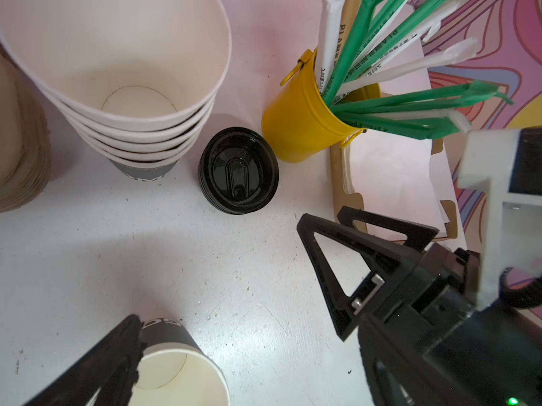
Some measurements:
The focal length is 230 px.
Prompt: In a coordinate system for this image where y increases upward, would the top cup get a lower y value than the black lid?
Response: No.

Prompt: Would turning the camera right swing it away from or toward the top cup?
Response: Away from.

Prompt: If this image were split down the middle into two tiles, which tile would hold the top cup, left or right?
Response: Left.

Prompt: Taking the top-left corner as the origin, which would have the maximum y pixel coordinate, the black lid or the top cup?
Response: The black lid.

